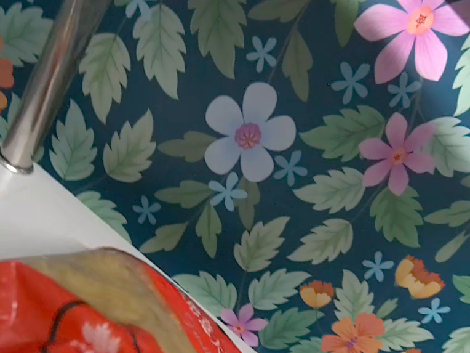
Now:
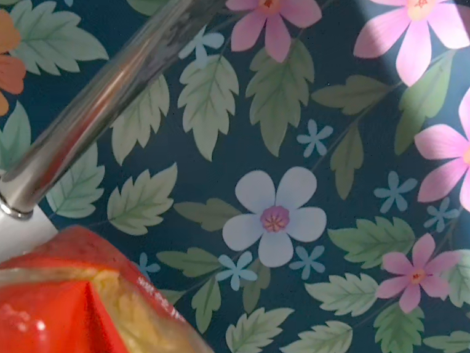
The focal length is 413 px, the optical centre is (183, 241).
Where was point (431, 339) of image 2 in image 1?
[432, 215]
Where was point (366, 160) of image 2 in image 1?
[315, 59]
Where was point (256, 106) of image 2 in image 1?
[203, 39]
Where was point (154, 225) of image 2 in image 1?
[146, 169]
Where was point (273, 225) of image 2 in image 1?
[248, 142]
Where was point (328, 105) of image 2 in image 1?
[265, 19]
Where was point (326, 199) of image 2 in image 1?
[289, 105]
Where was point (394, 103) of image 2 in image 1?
out of view
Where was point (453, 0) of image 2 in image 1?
out of view
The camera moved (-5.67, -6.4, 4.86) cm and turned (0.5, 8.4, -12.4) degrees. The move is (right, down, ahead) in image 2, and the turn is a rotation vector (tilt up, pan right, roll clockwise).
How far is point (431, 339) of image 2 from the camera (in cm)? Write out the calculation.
In image 1: (432, 215)
Lens distortion: small, but non-square pixels can throw off triangulation
Depth ≈ 41.7 cm
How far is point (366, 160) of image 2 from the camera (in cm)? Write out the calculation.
In image 1: (315, 59)
Lens distortion: small, but non-square pixels can throw off triangulation
Depth ≈ 33.6 cm
